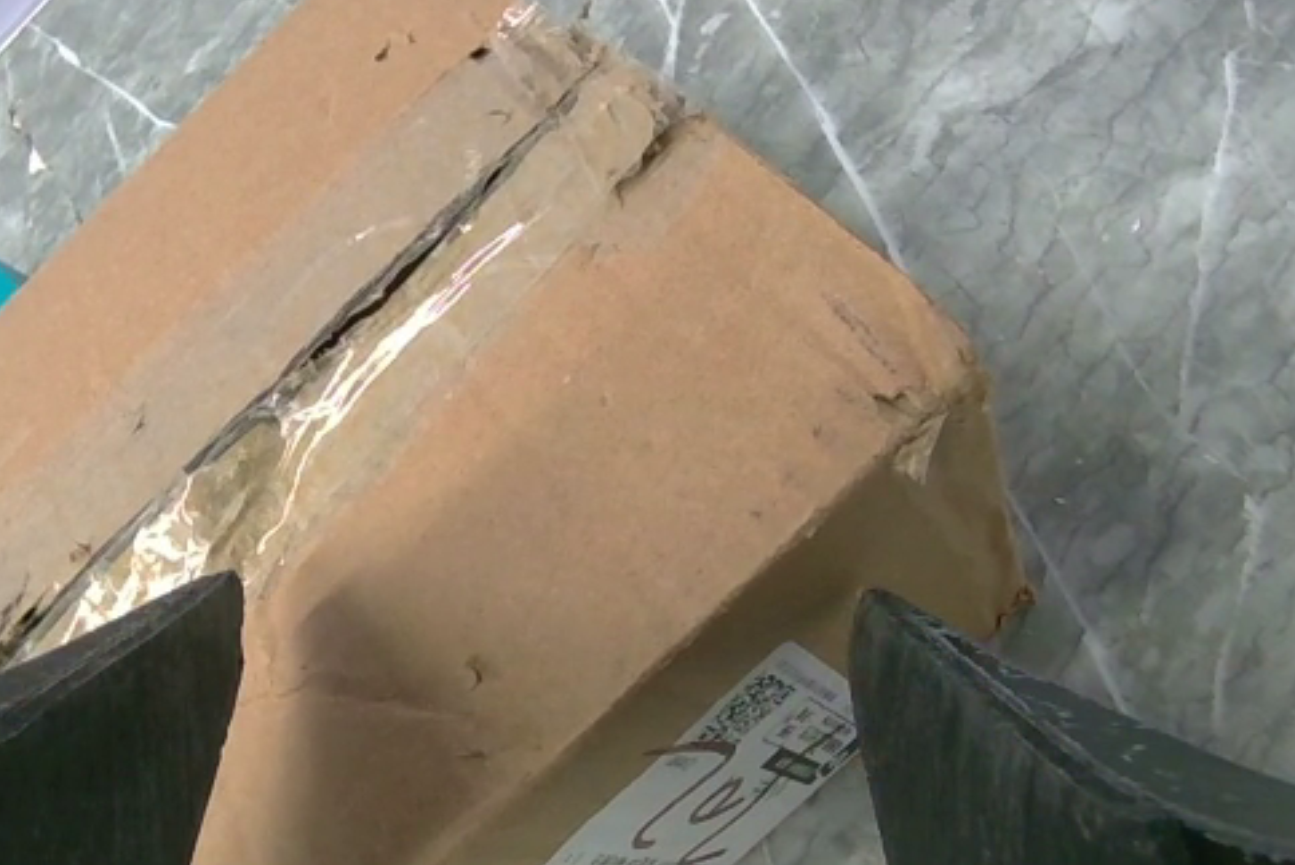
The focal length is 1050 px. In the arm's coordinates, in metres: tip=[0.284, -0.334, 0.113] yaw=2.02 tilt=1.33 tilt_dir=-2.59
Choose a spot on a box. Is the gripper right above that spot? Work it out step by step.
Box: pixel (549, 421)
Going straight down, the gripper lands at: (543, 608)
Error right in the picture: about 0.006 m
Error up in the picture: about 0.024 m
Picture right, in the arm's axes = (cos(yaw), sin(yaw)) = (cos(2.02), sin(2.02)) = (-0.434, 0.901)
Picture up, in the arm's axes = (-sin(yaw), cos(yaw)) = (-0.901, -0.434)
Move = error right * picture right + error up * picture up = 0.006 * (-0.434, 0.901) + 0.024 * (-0.901, -0.434) = (-0.024, -0.005) m
Target = tip + move = (0.284, -0.334) + (-0.024, -0.005) = (0.260, -0.339) m
Length of the move = sqrt((-0.024)^2 + (-0.005)^2) = 0.025 m
Lined up (within 0.02 m)? 0.025 >= 0.02, so no
